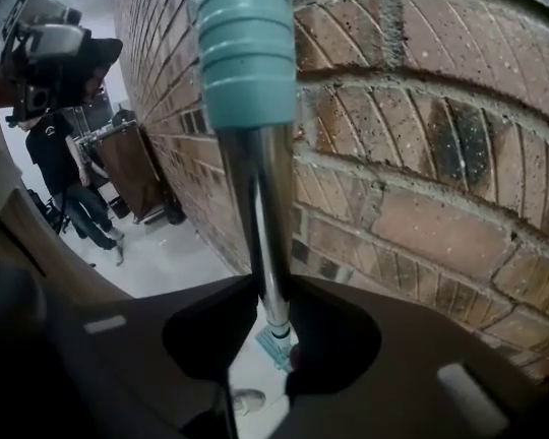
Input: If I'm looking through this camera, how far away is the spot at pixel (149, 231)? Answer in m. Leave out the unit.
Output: 1.377
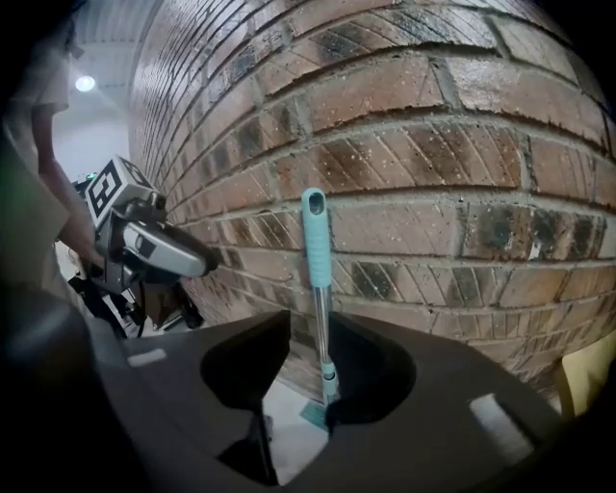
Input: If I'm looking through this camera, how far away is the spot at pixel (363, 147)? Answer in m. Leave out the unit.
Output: 0.103
